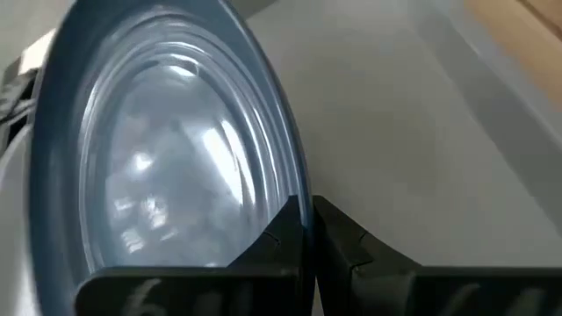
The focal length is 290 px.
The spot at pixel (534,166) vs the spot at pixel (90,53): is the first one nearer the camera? Yes.
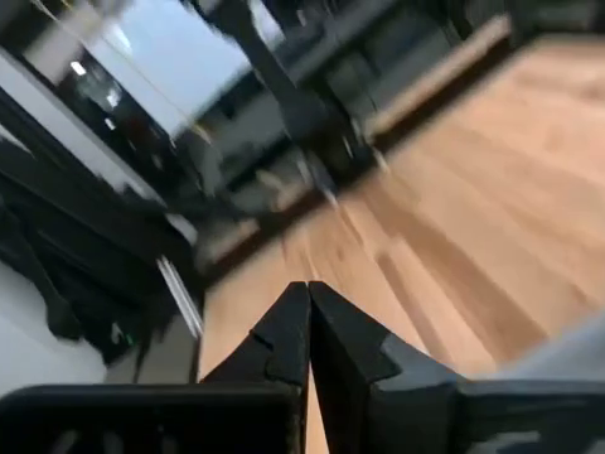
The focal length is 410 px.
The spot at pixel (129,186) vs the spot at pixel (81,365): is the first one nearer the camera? No.
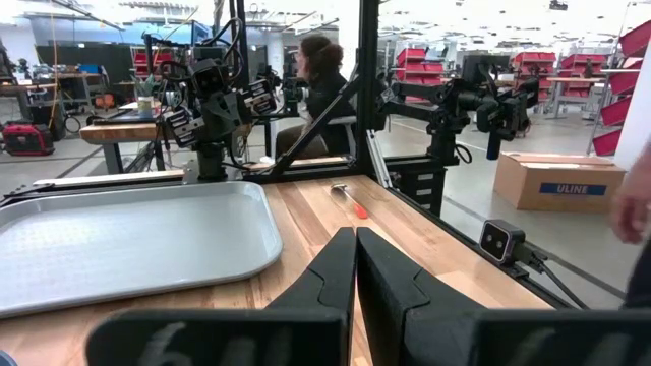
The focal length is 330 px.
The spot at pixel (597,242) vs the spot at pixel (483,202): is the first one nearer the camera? Yes.
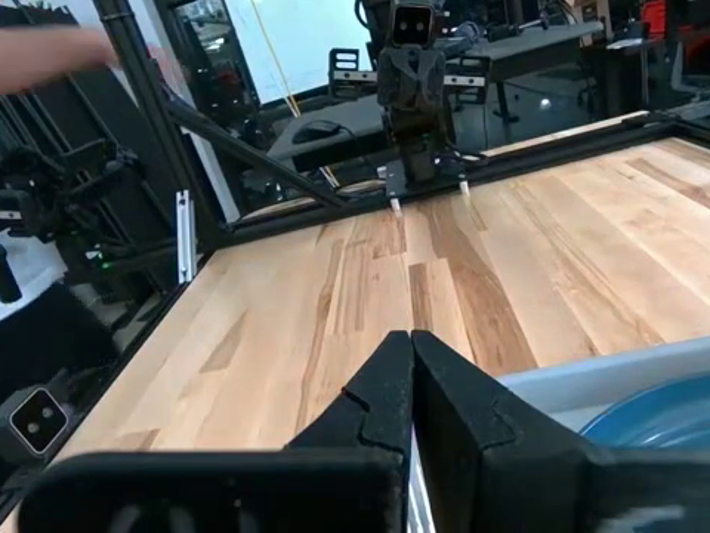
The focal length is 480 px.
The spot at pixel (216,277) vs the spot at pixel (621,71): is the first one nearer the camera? Yes.
